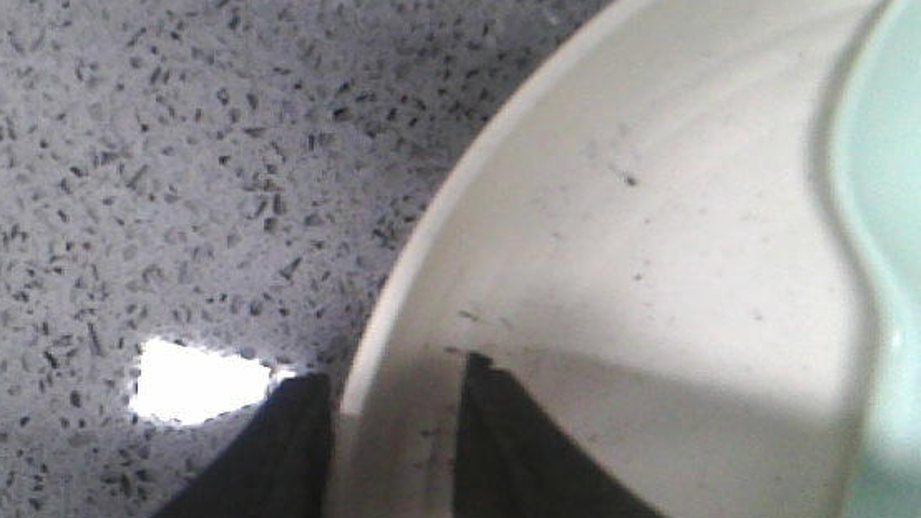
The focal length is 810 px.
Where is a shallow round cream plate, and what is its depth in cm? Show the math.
Pixel: (631, 241)
Opposite edges: (407, 247), (867, 306)
Size in pixels = √((867 - 407)² + (306 - 247)²) = 464 px
Actual size ≈ 7.3 cm
Distance from the camera = focal length · actual size / size in pixels = 810 · 7.3 / 464 = 12.7 cm
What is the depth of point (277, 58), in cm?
13.6
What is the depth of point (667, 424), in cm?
13.1
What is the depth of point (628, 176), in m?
0.129
